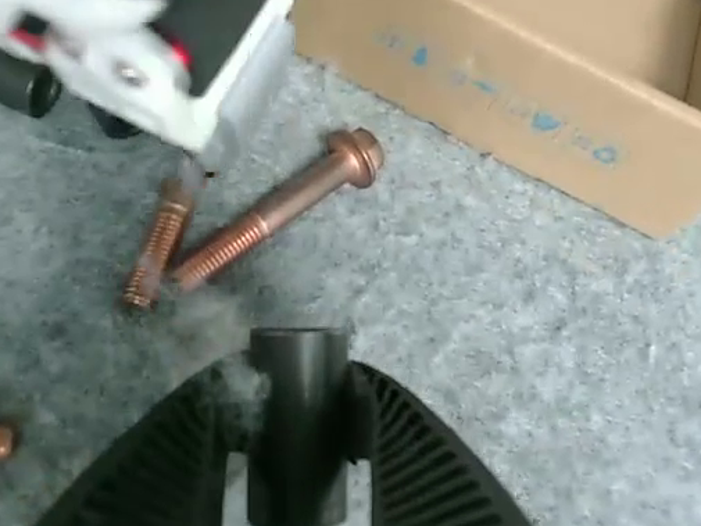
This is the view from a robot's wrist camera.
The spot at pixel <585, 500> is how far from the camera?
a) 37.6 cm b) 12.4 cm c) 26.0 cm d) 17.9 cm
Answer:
d
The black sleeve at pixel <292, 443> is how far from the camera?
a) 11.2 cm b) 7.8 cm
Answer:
a
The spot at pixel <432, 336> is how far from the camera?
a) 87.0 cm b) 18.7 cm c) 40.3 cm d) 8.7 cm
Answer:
b
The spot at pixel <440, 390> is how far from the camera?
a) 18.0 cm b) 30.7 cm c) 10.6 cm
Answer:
a
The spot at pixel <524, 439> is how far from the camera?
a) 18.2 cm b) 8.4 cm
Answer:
a
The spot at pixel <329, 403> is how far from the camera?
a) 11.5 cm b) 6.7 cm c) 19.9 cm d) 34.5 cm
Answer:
a
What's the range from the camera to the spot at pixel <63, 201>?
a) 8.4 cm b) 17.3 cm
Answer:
b
